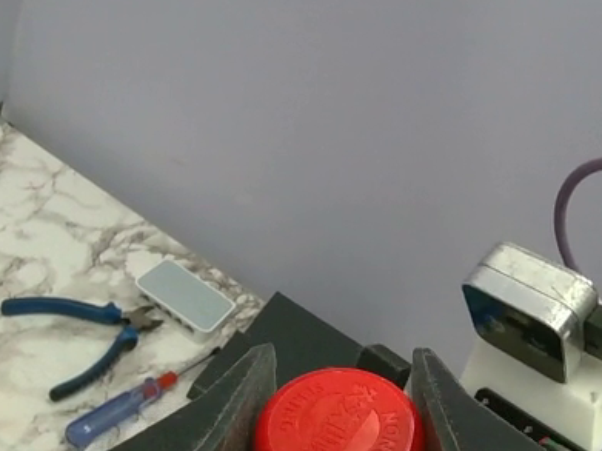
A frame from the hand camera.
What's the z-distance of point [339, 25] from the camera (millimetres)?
672

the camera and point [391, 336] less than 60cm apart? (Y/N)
N.

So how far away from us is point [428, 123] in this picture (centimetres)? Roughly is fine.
67

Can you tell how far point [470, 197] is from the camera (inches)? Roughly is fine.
27

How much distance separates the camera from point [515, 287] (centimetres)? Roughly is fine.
20

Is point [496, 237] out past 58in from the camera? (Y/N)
N.

